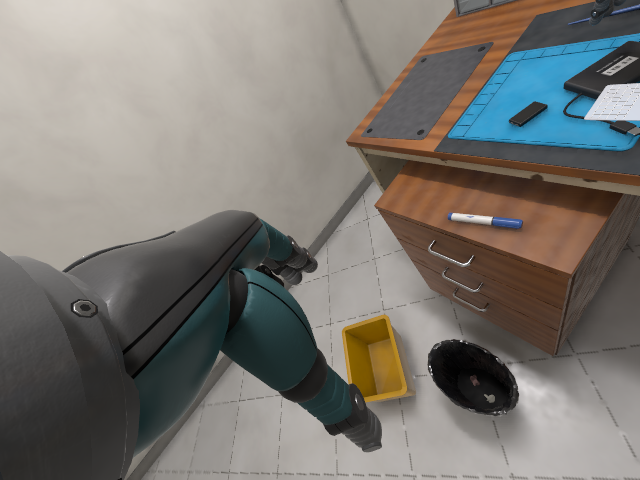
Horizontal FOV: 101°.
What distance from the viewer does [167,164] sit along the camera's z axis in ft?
3.593

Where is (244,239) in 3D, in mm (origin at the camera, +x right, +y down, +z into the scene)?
(-30, 0, 107)

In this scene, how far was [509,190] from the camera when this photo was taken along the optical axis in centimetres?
56.6

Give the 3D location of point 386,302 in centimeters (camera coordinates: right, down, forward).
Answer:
(32.5, 30.5, 130.2)

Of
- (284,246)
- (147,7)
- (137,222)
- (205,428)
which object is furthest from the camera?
(205,428)

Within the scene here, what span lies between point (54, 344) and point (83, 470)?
0.056ft

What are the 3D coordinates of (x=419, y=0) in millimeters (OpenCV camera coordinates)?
(391, -940, 1047)

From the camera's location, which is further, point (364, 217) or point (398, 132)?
point (364, 217)

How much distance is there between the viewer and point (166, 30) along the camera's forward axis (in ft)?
3.118

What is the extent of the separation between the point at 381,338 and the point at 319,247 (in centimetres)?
72.5

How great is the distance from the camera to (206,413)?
1553 millimetres

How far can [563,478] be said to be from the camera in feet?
2.432

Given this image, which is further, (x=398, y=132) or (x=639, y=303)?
(x=639, y=303)

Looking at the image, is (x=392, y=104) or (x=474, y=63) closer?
(x=474, y=63)

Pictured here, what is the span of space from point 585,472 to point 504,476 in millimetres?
200

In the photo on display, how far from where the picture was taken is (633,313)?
2.731ft

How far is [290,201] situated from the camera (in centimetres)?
150.1

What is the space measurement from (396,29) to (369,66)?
0.290 m

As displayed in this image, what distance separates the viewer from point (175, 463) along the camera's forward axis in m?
1.488

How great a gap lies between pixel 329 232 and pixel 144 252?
66.15 inches

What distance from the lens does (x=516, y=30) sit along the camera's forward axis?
2.191 ft

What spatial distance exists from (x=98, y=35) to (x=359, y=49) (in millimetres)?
1136

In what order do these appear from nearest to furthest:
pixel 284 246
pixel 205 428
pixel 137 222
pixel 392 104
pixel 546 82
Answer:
pixel 284 246 → pixel 546 82 → pixel 392 104 → pixel 137 222 → pixel 205 428
